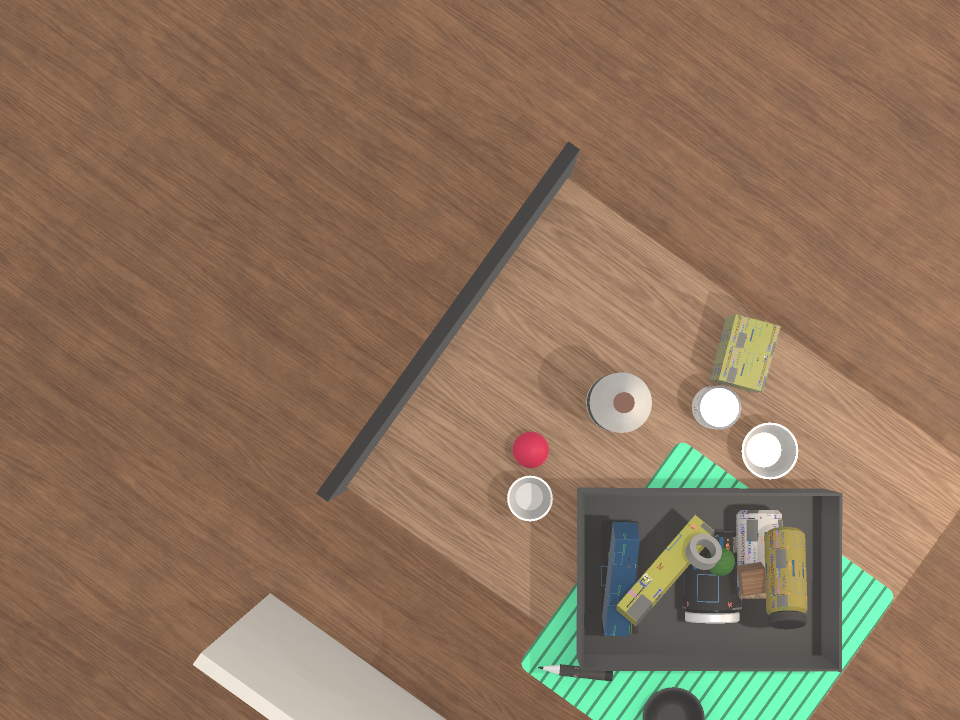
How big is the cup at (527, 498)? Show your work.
Physical span ≈ 6.9 cm
Opposite edges: (507, 498), (552, 498)
Apparent span = 552 − 507 = 45 px
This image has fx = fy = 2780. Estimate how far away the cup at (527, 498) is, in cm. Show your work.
Distance from the camera = focal length × physical span ÷ apparent span = 2780 × 6.9 ÷ 45 = 426.3 cm
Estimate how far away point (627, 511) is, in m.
4.273
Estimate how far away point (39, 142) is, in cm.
508.4
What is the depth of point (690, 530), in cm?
413.5
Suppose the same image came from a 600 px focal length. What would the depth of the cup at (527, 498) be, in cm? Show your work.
Distance from the camera = focal length × physical span ÷ apparent span = 600 × 6.9 ÷ 45 = 92.0 cm
